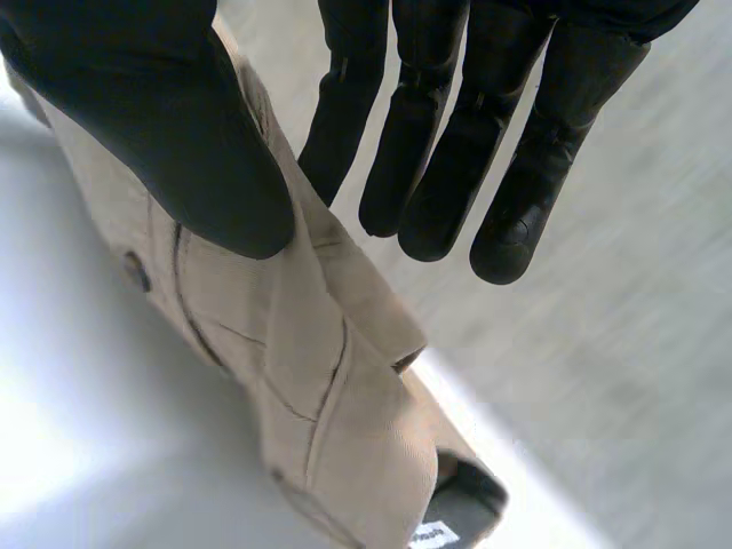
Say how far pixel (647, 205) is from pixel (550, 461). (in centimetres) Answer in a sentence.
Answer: They're about 35.6 cm apart.
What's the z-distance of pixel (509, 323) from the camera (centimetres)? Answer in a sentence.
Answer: Pixel (509, 323) sits about 62.6 cm away.
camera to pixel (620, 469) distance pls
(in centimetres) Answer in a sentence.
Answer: I'd say 56.6 cm.
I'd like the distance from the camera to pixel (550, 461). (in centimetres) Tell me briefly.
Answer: Roughly 60.0 cm from the viewpoint.
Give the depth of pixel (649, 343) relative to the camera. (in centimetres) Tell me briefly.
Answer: 55.7 cm or so.
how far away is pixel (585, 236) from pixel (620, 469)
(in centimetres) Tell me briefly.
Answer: Approximately 30.1 cm.
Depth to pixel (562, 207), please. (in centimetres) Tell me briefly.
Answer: About 60.2 cm from the camera.
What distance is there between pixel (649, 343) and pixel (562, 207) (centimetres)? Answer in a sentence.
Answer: It's about 20.2 cm.
